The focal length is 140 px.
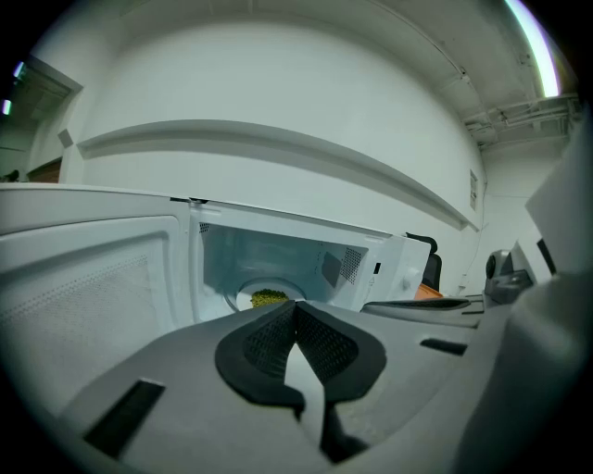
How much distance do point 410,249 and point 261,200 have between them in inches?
31.31

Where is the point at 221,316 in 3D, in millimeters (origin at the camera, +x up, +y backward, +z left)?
(-154, -225, 138)

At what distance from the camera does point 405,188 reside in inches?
40.35

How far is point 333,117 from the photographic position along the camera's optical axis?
0.704m

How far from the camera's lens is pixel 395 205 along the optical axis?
1.028 meters

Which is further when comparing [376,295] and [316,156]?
[316,156]

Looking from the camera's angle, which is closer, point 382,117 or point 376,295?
point 376,295

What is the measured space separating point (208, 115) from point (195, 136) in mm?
199

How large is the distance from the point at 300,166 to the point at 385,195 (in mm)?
724

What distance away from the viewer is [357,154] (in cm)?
78.9

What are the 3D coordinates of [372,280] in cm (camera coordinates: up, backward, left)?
(-9.0, -24.3, -14.8)

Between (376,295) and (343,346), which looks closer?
(343,346)

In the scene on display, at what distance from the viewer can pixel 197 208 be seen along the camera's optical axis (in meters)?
0.175

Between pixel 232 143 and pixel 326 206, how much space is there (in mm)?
745

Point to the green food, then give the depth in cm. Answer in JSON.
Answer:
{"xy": [268, 297], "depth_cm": 31.7}

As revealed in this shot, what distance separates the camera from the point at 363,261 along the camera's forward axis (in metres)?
0.242

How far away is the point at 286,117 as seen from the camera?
2.178 ft

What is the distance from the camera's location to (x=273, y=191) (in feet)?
2.788
